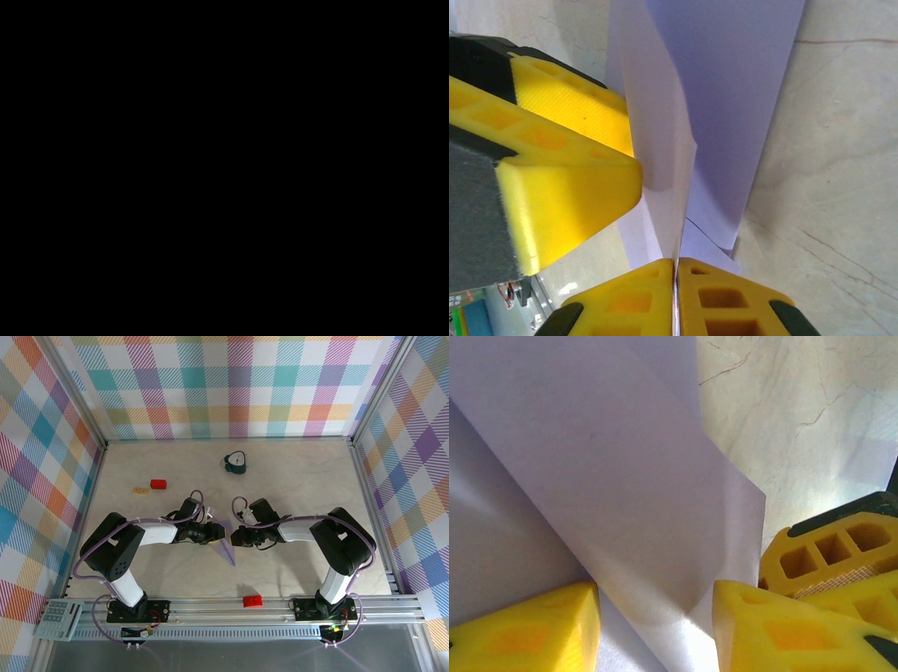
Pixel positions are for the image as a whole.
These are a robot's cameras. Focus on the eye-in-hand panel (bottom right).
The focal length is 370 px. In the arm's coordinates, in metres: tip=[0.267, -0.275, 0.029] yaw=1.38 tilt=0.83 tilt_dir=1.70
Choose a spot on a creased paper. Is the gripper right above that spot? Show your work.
Creased paper: at (592, 442)
Where the gripper would land: (647, 596)
Offset right in the picture ≈ -0.012 m
Offset up in the picture ≈ 0.041 m
Picture right, in the arm's axes = (cos(yaw), sin(yaw)) = (cos(1.38), sin(1.38)) = (0.190, 0.982)
Picture up, in the arm's axes = (-sin(yaw), cos(yaw)) = (-0.982, 0.190)
Move = offset right · picture right + offset up · picture up = -0.012 · (0.190, 0.982) + 0.041 · (-0.982, 0.190) = (-0.043, -0.004) m
New position = tip + move = (0.267, -0.275) + (-0.043, -0.004) = (0.224, -0.279) m
Distance to move = √((-0.043)² + (-0.004)²) = 0.043 m
Lined up (within 0.02 m)? 0.043 ≥ 0.02, so no
